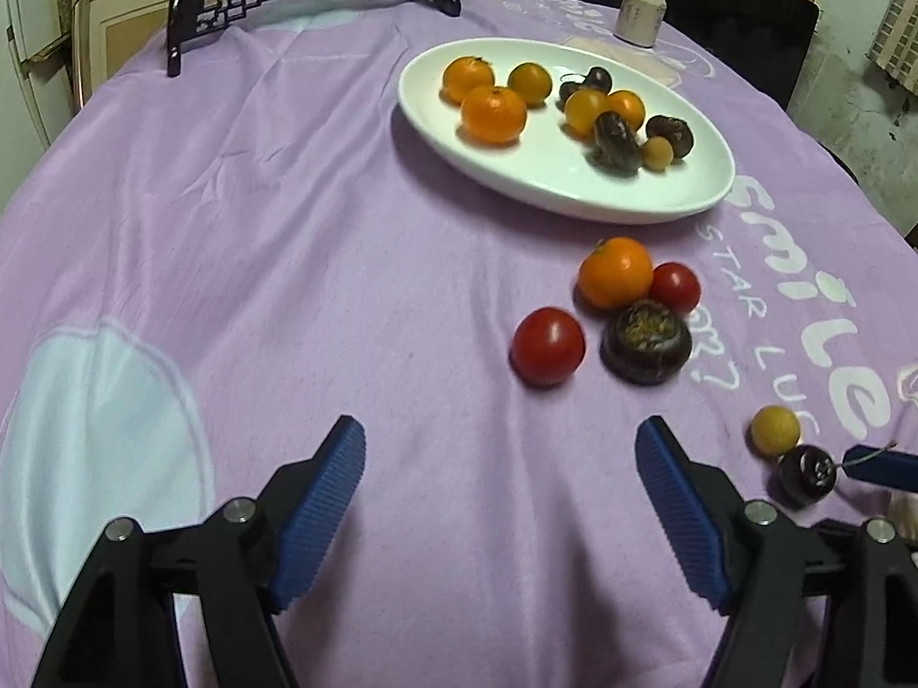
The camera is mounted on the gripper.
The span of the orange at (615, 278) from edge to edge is 1.5 inches.
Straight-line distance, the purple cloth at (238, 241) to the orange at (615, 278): 7.6 inches.
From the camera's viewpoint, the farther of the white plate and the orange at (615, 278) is the white plate.
